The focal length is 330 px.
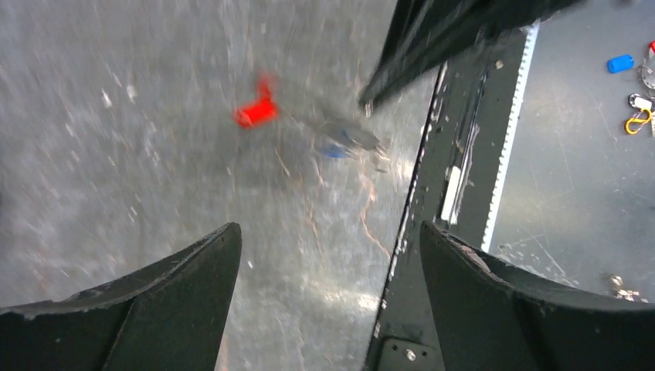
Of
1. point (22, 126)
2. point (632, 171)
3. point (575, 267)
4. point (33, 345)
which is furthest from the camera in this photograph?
point (632, 171)

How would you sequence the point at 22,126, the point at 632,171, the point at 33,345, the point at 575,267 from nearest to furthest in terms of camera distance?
1. the point at 33,345
2. the point at 22,126
3. the point at 575,267
4. the point at 632,171

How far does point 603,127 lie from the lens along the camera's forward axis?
495 millimetres

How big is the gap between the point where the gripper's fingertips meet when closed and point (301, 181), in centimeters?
24.0

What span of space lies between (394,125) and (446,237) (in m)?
0.31

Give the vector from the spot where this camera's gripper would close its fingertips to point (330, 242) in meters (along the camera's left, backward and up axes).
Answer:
(0.001, -0.240, -0.046)

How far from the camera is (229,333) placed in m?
0.36

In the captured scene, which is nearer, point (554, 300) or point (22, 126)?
point (554, 300)

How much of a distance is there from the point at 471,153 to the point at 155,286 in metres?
0.43

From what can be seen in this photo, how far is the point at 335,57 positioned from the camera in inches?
15.81

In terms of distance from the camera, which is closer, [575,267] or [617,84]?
[575,267]

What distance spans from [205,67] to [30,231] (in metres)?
0.24

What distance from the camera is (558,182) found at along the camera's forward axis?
0.47 m

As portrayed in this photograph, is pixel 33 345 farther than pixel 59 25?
No

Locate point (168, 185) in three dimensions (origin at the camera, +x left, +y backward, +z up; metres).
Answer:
(0.173, -0.351, 0.001)

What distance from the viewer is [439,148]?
0.43 m

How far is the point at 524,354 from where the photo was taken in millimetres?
68

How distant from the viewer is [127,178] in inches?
13.44

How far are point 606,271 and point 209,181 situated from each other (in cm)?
56.2

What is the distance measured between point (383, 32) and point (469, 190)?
0.755 feet

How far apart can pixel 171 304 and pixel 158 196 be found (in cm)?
29.9

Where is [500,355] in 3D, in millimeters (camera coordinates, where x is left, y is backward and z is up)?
(-40, -78, -40)

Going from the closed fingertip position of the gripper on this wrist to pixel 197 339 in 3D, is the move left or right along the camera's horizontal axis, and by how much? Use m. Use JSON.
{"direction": "left", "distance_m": 0.040}

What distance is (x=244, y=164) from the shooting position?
371mm

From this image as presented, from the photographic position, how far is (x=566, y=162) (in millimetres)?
475

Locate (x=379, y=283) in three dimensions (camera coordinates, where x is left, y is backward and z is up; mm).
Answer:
(-56, -402, -116)

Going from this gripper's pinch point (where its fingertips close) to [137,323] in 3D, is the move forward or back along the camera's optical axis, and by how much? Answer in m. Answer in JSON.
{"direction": "back", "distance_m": 0.078}
